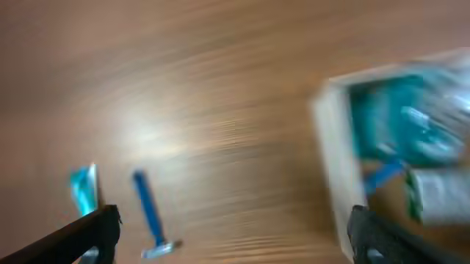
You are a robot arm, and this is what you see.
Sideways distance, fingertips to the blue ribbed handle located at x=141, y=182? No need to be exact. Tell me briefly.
Close to 5 in to the left.
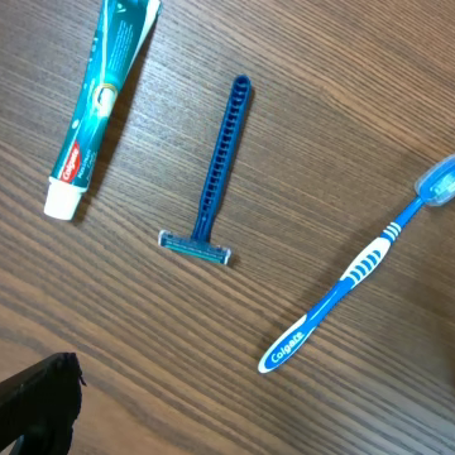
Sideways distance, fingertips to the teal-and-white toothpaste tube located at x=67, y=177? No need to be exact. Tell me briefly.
Close to 5 in to the left.
